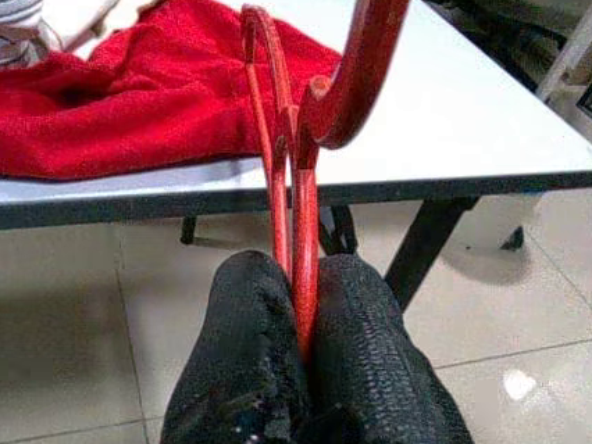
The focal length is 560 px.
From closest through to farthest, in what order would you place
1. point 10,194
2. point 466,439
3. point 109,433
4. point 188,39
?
point 466,439 → point 10,194 → point 188,39 → point 109,433

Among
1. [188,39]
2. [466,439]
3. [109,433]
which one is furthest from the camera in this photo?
[109,433]

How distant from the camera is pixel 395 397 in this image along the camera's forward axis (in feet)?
0.197

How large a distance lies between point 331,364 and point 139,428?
36.16 inches

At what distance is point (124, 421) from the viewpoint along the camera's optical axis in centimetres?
88.6

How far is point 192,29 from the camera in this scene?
1.079 ft

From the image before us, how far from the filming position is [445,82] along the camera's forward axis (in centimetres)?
39.1

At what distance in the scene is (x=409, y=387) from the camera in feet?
0.202

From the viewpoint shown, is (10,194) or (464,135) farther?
(464,135)

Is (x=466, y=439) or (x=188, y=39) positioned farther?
(x=188, y=39)

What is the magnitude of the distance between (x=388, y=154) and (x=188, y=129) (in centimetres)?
11.1

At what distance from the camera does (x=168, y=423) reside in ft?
0.201

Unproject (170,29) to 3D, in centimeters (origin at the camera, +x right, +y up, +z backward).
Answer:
(-7.3, 11.1, -31.9)

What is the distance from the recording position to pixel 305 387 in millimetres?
64

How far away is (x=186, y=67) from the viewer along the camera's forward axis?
294 millimetres

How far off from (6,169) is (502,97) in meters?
0.323

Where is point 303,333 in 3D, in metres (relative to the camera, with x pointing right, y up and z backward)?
(0.001, -0.015, -0.074)

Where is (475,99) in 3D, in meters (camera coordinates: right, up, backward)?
(0.120, 0.082, -0.384)

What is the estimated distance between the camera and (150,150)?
242mm

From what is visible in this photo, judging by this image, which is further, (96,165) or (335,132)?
(96,165)

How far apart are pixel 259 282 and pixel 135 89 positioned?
0.219 m

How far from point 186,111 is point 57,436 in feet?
2.532
